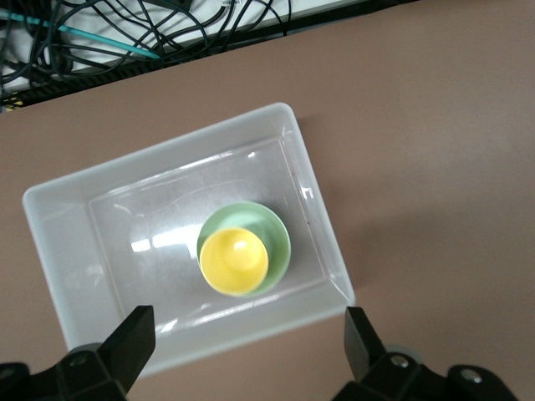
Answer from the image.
**What is the separation between the fingertips and the yellow cup?**
8.6 inches.

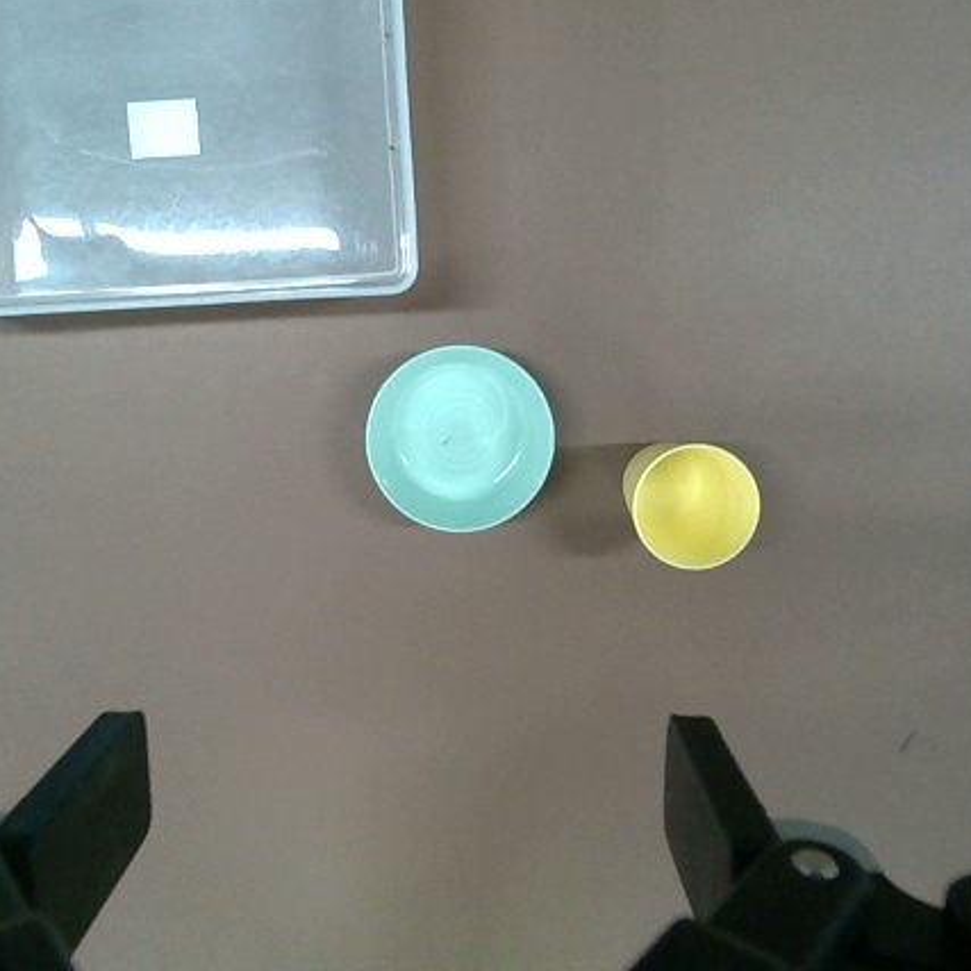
**What is the separation between the fingertips and the mint-green bowl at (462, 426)?**
17.3 inches.

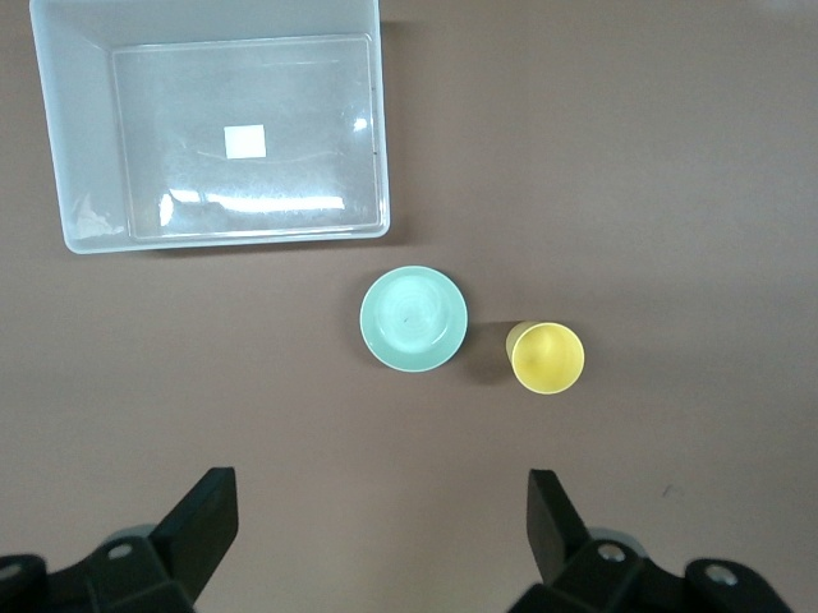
**What is the separation between the fingertips and the yellow cup?**
17.6 inches.

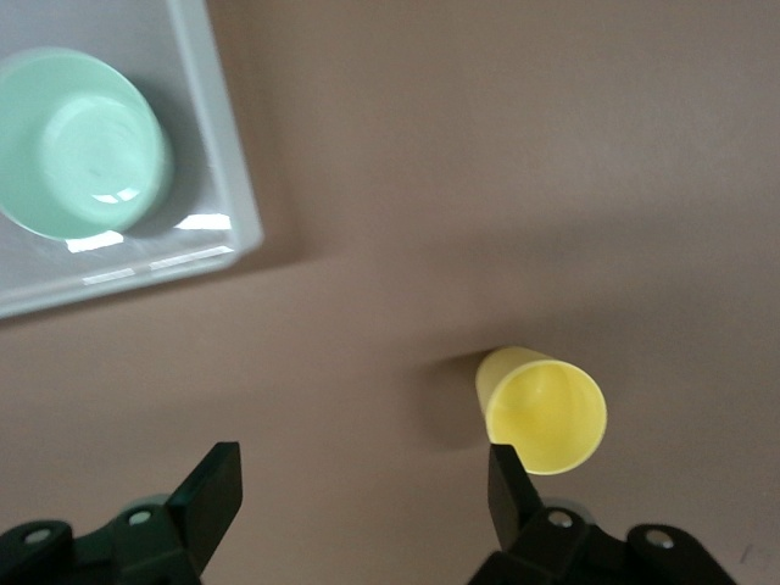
**What is the separation between the fingertips and the mint-green bowl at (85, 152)?**
13.0 inches.

